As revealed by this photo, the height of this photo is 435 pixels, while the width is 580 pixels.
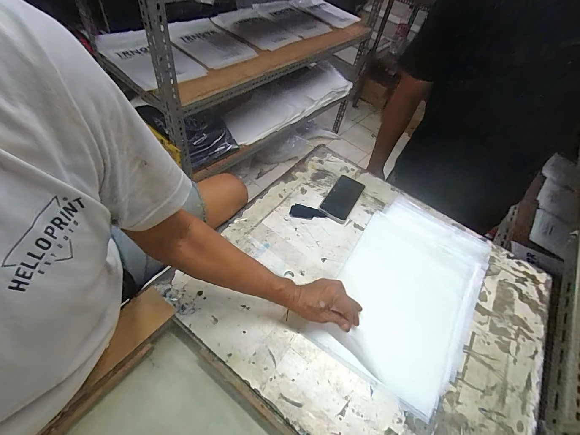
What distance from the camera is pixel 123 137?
0.799 ft

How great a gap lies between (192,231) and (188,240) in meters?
0.015

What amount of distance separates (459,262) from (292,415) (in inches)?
19.49

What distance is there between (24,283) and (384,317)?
555mm

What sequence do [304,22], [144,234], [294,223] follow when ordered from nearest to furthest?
[144,234]
[294,223]
[304,22]

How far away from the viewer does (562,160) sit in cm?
136.4

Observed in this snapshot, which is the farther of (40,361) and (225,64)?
(225,64)

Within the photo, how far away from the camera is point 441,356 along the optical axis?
53.3 cm

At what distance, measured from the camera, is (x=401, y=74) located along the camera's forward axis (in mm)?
2172

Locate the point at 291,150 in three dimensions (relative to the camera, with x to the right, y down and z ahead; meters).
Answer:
(0.013, -0.462, 1.875)

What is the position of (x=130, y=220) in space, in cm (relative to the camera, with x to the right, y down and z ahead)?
(-17.4, 0.3, 29.8)

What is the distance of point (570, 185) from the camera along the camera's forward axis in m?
1.341

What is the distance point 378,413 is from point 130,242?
1.764 ft

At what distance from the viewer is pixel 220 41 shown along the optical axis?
3.994ft

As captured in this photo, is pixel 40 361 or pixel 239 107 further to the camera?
pixel 239 107

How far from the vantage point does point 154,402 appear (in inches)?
18.20

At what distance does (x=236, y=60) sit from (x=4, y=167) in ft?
3.874

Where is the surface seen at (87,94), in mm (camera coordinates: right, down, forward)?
(-149, -90, 201)

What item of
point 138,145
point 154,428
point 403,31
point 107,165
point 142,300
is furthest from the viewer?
point 403,31

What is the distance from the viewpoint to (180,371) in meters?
0.494

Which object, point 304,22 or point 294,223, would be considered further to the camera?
point 304,22

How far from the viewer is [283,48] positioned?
1285 millimetres

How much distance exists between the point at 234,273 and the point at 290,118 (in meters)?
1.274
